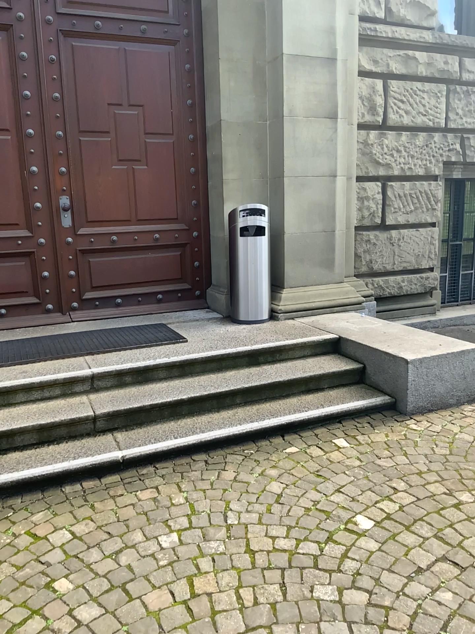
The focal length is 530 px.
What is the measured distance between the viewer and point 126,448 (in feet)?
9.81

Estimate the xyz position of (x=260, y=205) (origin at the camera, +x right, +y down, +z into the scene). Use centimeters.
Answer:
(21, -96, 485)

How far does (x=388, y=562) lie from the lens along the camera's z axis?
2.14 m

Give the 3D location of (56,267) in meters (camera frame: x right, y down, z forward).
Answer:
(-1.62, -0.38, 4.75)

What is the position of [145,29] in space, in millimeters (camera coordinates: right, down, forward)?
(-812, -2511, 4734)

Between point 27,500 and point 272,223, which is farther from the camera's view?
point 272,223

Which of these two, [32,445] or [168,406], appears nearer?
[32,445]

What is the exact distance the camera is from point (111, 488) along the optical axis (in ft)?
9.07

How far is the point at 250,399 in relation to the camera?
361cm

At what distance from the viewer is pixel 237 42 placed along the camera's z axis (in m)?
4.73

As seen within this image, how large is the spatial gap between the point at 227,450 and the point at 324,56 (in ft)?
11.9

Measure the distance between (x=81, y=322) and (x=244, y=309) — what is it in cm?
141

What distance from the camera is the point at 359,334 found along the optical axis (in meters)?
4.12

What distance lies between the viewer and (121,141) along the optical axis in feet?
15.9

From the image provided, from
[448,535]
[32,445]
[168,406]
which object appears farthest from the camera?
[168,406]

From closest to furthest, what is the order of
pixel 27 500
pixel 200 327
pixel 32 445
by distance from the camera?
pixel 27 500 < pixel 32 445 < pixel 200 327

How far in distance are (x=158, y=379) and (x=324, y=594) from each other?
197 cm

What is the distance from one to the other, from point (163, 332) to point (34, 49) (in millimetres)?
2579

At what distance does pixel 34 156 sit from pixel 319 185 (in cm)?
255

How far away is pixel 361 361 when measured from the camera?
410 cm

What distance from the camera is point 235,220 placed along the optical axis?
4.71m

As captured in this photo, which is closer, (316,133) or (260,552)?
(260,552)

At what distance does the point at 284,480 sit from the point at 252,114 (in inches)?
133
